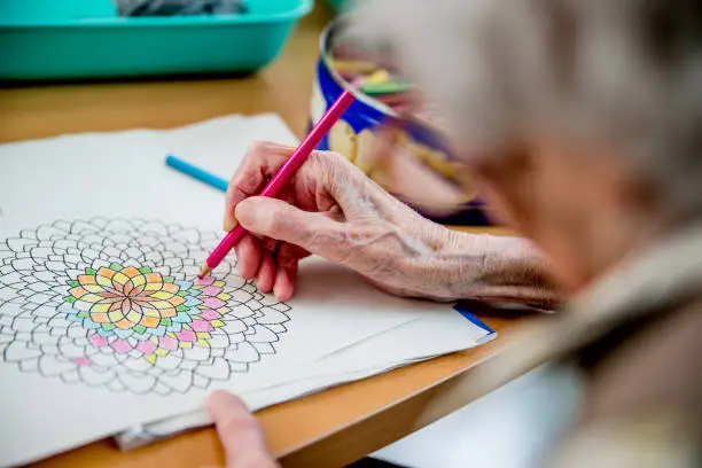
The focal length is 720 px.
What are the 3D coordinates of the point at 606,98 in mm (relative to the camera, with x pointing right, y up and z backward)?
(105, 56, -293)

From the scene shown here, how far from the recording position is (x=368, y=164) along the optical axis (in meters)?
0.72

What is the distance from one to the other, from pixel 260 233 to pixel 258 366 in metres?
0.12

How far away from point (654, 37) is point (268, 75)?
76cm

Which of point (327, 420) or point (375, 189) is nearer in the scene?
point (327, 420)

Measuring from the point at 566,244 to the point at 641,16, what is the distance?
0.40 ft

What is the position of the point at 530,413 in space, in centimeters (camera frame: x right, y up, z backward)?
(16, -16, -64)

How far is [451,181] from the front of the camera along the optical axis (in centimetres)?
70

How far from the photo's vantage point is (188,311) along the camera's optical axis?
0.56 meters

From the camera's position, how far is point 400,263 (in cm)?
60

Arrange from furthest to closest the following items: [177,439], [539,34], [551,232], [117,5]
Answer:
[117,5]
[177,439]
[551,232]
[539,34]

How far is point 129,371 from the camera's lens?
0.50 metres

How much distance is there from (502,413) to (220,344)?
34 cm

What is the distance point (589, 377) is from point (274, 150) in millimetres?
395

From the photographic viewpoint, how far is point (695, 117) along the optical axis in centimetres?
28

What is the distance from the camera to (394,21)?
34cm

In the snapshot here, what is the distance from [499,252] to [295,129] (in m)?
0.34

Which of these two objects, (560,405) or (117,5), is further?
(117,5)

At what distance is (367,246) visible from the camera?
1.96 feet

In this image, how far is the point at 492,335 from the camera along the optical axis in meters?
0.59

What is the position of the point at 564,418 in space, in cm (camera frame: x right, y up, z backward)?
(10, -9, -34)

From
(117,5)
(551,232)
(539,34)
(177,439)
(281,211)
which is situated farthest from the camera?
(117,5)

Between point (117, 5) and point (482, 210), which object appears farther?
point (117, 5)
